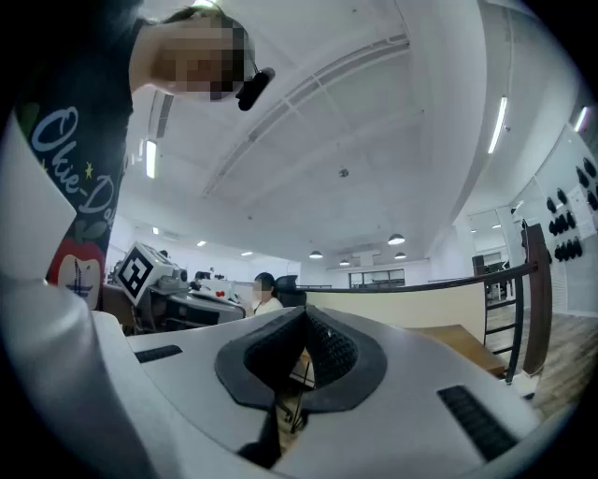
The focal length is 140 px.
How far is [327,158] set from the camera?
8.759 ft

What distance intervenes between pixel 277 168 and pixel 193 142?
1831 mm

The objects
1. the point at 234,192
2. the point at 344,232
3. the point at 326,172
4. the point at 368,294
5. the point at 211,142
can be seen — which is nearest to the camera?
the point at 368,294

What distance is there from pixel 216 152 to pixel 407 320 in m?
3.677

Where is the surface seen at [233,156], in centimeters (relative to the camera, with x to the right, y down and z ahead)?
(-143.8, -161.7, 241.0)

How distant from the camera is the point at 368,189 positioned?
3323 mm

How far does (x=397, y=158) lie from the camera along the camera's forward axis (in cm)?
241.6

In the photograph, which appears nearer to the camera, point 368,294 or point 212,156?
point 368,294

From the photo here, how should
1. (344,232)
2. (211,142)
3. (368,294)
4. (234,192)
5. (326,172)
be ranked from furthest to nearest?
(344,232) → (234,192) → (326,172) → (211,142) → (368,294)

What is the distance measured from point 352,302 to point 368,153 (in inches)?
108.94

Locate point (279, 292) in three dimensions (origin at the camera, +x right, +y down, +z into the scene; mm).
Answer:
(-241, 520, 1281)

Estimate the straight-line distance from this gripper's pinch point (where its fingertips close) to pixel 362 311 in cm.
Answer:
106.2

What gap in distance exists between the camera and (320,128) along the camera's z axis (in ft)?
6.851

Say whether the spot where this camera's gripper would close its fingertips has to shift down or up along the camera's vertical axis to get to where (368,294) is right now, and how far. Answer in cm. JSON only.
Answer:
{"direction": "down", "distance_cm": 36.6}

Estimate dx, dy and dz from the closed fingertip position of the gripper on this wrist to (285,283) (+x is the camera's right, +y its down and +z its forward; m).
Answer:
(-0.173, 0.366, 1.132)

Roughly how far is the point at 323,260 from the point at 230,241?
410.5 centimetres

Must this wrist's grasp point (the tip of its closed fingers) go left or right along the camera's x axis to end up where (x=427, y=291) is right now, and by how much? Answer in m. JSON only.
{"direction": "right", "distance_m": 0.797}

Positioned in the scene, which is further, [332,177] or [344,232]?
[344,232]

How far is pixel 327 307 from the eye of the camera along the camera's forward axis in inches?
44.29

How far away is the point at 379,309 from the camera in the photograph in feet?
2.856

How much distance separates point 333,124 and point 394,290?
8.427ft

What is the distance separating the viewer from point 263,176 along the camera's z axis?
10.357ft

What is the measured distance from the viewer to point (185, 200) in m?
3.324

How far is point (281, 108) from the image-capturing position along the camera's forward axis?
1.637 m

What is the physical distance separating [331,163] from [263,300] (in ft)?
9.271

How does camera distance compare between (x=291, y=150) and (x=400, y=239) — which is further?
(x=400, y=239)

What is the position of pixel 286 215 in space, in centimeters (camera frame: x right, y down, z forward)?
(-62.6, -73.7, 463.0)
